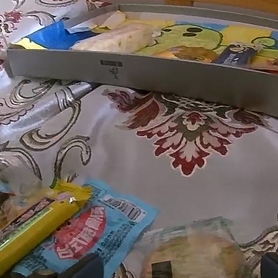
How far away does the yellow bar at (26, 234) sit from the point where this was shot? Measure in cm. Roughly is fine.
16 cm
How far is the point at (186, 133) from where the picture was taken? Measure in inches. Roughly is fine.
8 in
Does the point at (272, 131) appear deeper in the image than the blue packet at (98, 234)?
yes
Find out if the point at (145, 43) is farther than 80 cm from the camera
no
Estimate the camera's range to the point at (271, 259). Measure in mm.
107 mm
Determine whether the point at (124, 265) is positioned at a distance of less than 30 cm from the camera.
yes
